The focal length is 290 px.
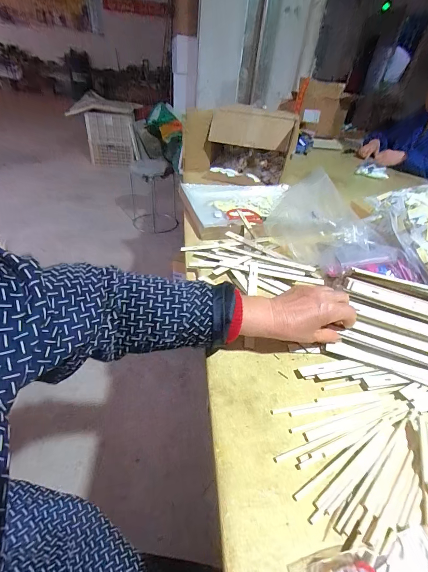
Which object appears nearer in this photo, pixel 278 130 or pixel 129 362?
pixel 278 130

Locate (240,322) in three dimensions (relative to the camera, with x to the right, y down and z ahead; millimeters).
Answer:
(33, 46, 360)

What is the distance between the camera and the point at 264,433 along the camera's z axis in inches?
13.02

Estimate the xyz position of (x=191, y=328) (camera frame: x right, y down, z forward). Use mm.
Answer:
(-26, 51, 347)

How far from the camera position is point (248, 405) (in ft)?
1.171

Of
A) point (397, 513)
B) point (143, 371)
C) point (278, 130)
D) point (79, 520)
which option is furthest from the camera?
point (143, 371)

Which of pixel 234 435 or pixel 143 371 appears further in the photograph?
pixel 143 371

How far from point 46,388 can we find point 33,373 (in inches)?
39.67

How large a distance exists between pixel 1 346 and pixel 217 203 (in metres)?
0.725

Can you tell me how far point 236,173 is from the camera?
1096mm

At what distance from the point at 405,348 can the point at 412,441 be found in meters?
0.137

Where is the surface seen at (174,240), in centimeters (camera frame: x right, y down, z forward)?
(-28.8, -33.7, 212.1)

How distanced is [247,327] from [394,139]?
1.630 meters

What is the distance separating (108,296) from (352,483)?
0.321 metres

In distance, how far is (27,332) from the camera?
0.714ft

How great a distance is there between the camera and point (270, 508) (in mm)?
274

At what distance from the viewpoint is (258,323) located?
37.4 centimetres

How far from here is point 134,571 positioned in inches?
14.13

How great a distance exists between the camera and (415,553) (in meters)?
0.244

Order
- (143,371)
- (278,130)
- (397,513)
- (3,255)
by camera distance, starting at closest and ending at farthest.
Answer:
(3,255) → (397,513) → (278,130) → (143,371)

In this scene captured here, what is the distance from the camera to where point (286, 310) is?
0.378m

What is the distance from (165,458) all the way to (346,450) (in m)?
0.826

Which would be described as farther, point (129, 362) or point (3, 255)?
point (129, 362)
